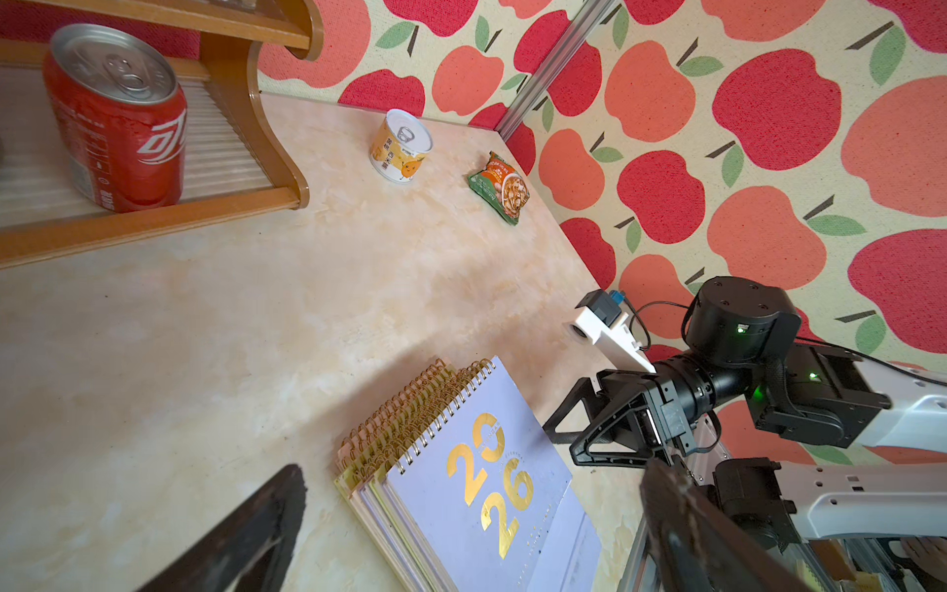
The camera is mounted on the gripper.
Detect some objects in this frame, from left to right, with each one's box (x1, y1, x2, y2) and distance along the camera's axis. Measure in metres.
1. wooden shelf rack: [0, 0, 323, 269], 0.339 m
2. red soda can: [43, 24, 187, 213], 0.197 m
3. yellow food can: [370, 109, 433, 183], 0.447 m
4. green snack bag: [468, 151, 529, 225], 0.622 m

